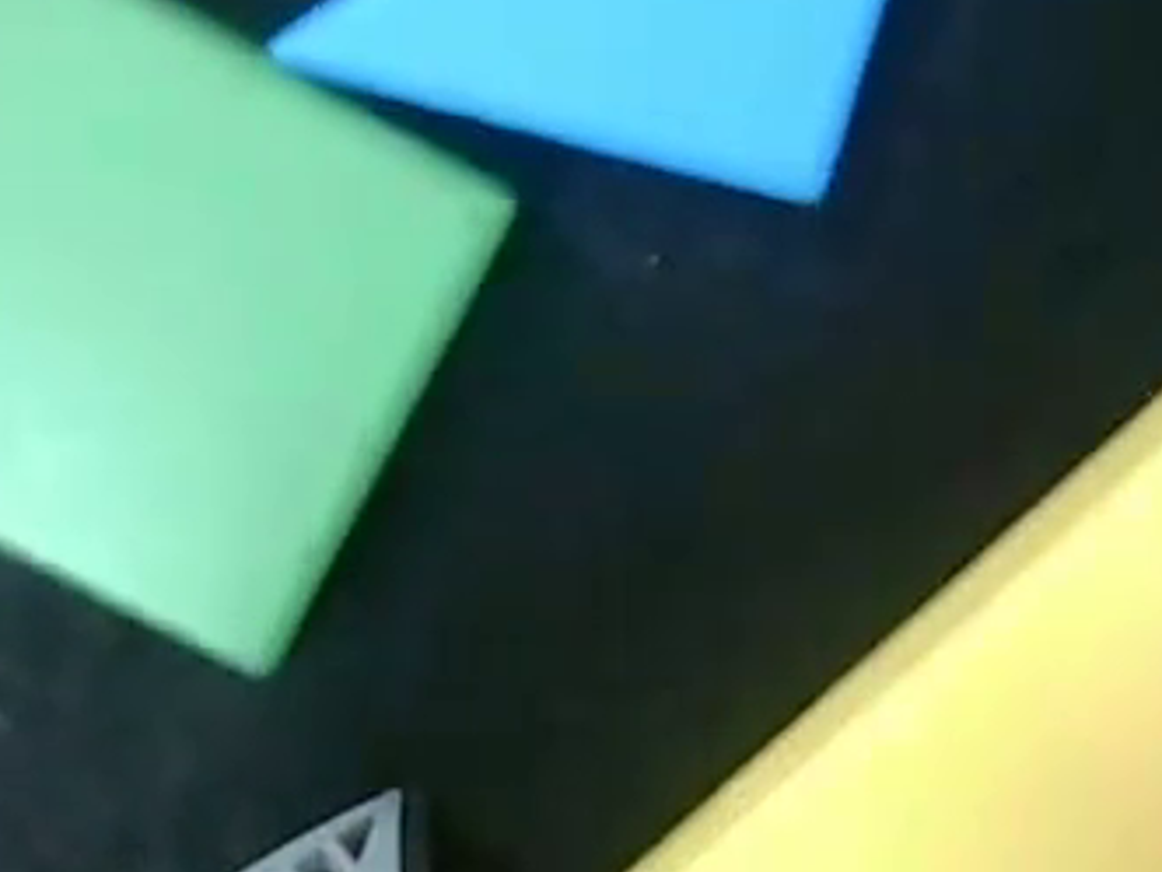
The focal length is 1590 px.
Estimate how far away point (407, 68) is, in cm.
9.2
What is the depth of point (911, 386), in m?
0.105
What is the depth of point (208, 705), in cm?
11.3
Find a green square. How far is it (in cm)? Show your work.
Location: (152, 288)
Endpoints: (0, 545), (249, 47)
Size in pixels = √((249 - 0)² + (545 - 47)²) = 557 px
Actual size ≈ 3.4 cm
Distance from the camera = focal length × actual size / size in pixels = 1590 × 3.4 / 557 = 9.7 cm
